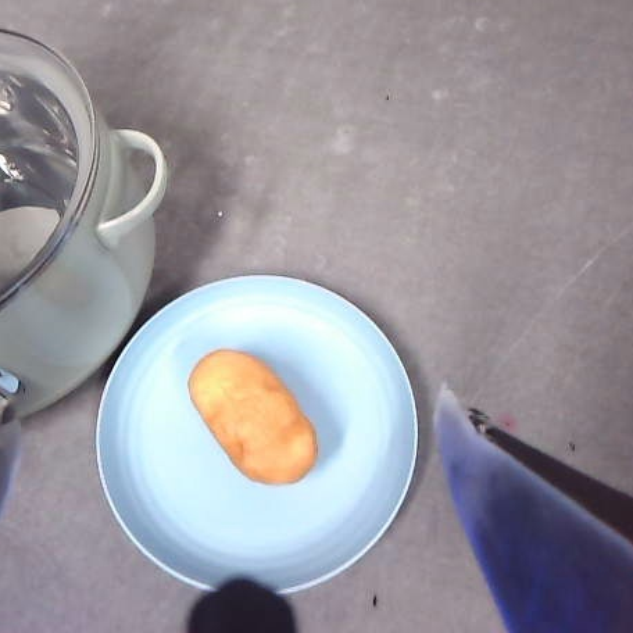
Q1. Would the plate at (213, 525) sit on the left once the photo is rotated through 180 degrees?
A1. No

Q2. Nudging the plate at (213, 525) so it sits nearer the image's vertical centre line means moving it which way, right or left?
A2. Right

